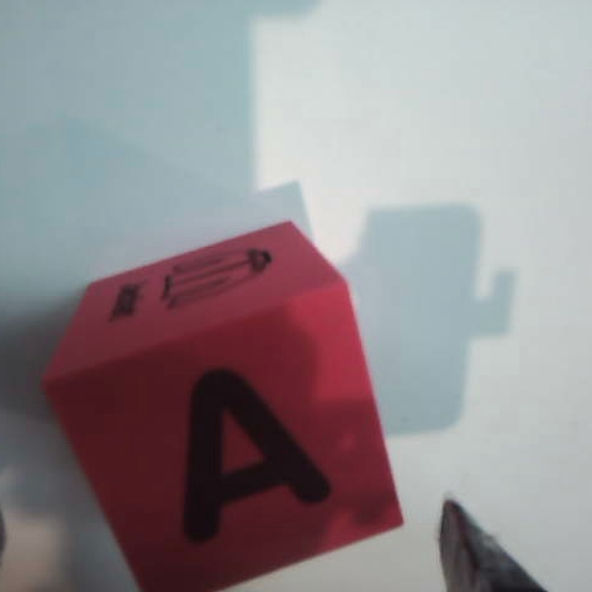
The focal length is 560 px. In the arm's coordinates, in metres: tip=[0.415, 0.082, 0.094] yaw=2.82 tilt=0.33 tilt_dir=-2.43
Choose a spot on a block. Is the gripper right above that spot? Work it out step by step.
Block: pixel (209, 389)
Going straight down, the gripper lands at: (216, 503)
Offset right in the picture ≈ -0.001 m
Offset up in the picture ≈ 0.022 m
Picture right, in the arm's axes = (cos(yaw), sin(yaw)) = (cos(2.82), sin(2.82)) = (-0.949, 0.316)
Picture up, in the arm's axes = (-sin(yaw), cos(yaw)) = (-0.316, -0.949)
Move = offset right · picture right + offset up · picture up = -0.001 · (-0.949, 0.316) + 0.022 · (-0.316, -0.949) = (-0.006, -0.021) m
New position = tip + move = (0.415, 0.082) + (-0.006, -0.021) = (0.409, 0.061) m
Distance to move = √((-0.006)² + (-0.021)²) = 0.022 m
Lined up (within 0.02 m)? 0.022 ≥ 0.02, so no
